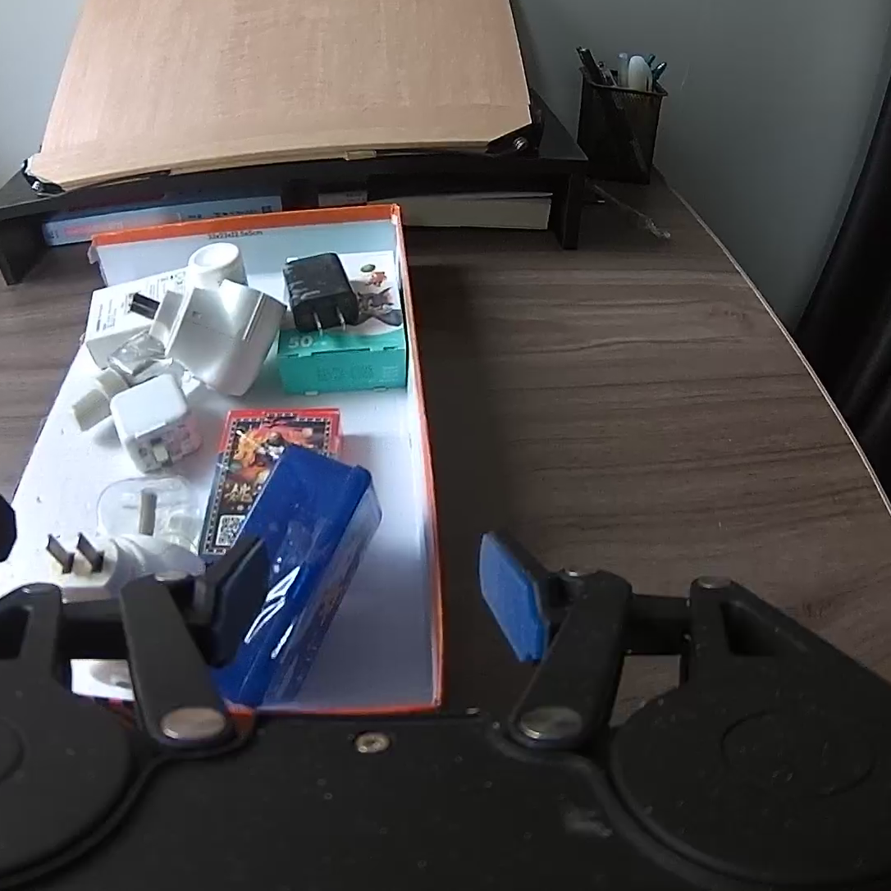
Operator: Would you be wrong to say the black monitor stand seen at (0, 219) is in neither the centre nor the right of the picture?
Robot: No.
Operator: The tilted wooden board seen at (287, 55) would fall on which page of a book spread, right or left, if the image is printed as-is?
Robot: Left.
Operator: If the black charger seen at (320, 293) were moved halfway toward the round white plug seen at (107, 555), would it then be right of the round white plug seen at (107, 555) in the camera's view?
Robot: Yes.
Operator: If you were aiming the camera, would you swing it left or right to put the tilted wooden board seen at (287, 55) dead centre?
Robot: Left.
Operator: A card covers exactly one half of the image, left or right. Which half must it be if the part of the black monitor stand seen at (0, 219) is showing?
Robot: Right.
